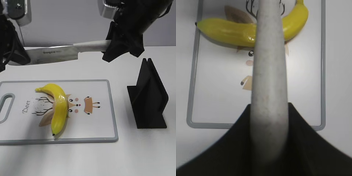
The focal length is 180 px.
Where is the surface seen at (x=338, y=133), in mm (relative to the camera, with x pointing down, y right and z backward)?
(76, 124, -300)

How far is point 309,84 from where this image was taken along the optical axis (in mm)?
303

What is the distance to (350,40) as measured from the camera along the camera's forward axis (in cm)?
31.5

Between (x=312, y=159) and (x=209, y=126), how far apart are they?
10.03 inches

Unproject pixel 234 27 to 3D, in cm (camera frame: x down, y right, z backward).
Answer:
(-9.4, -4.6, -28.0)

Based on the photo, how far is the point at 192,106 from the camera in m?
0.295

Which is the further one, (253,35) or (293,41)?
(293,41)

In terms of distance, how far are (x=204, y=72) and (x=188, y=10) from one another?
11.3cm

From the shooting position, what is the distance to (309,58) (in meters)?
0.307

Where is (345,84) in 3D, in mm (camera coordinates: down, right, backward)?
(-6, 141, -307)

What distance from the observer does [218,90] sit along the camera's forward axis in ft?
0.978

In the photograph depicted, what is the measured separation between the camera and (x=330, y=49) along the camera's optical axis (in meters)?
0.313

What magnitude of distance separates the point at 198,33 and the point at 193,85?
0.290 feet

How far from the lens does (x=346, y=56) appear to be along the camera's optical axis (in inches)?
12.29

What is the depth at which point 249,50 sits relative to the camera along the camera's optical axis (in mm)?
305

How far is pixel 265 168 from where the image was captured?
0.089 metres

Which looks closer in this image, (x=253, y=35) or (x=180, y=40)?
(x=253, y=35)

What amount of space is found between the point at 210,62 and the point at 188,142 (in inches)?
5.18

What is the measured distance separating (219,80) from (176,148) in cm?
12.4

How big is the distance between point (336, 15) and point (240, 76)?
0.670ft
